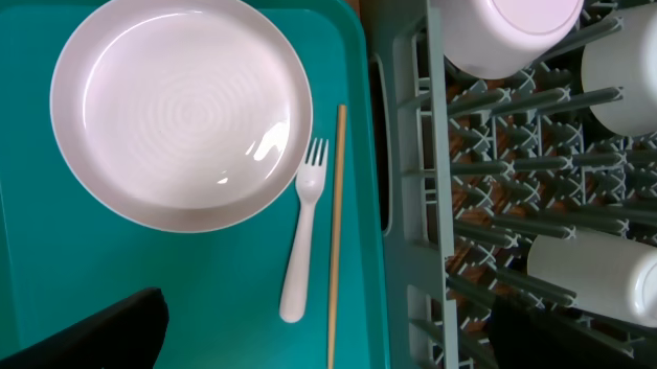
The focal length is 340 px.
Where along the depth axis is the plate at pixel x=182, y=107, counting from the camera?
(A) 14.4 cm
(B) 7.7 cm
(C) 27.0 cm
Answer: C
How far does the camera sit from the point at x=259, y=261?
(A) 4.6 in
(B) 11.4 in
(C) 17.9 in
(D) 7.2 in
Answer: B
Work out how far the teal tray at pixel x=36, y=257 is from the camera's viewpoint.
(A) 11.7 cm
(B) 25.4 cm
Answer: B
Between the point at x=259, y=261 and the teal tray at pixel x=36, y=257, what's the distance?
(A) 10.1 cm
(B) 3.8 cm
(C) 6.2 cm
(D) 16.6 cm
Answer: D
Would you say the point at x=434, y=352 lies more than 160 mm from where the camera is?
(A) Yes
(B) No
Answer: A
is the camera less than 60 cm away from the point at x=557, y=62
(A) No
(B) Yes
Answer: B
